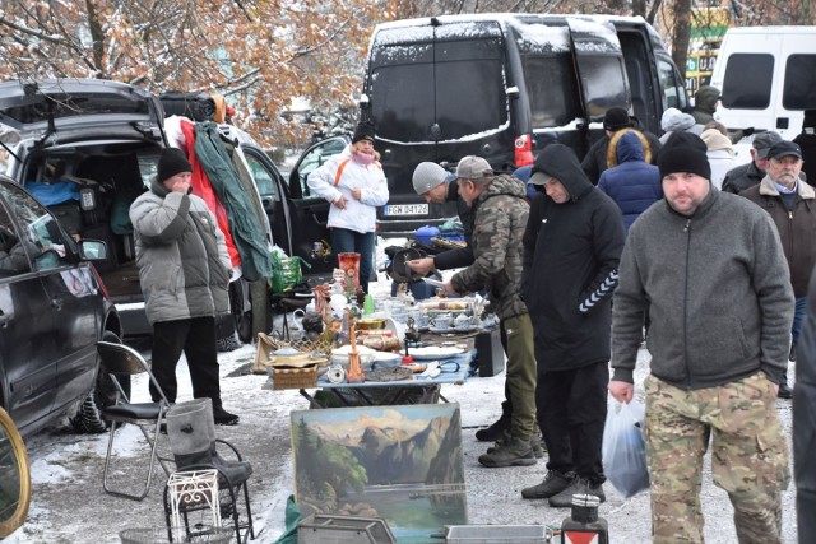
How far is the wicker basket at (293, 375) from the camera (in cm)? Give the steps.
Edges: (270, 376), (323, 372)
True span ≈ 26.4 cm
Span in pixels = √((323 − 270)² + (376 − 372)²) = 53 px
Focal length ≈ 2240 px
Depth = focal length × true span ÷ span in pixels = 2240 × 26.4 ÷ 53 = 1115.8 cm
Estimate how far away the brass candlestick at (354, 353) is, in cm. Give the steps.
Edges: (352, 313), (352, 382)
True span ≈ 33.4 cm
Span in pixels = 382 − 313 = 69 px
Depth = focal length × true span ÷ span in pixels = 2240 × 33.4 ÷ 69 = 1084.3 cm
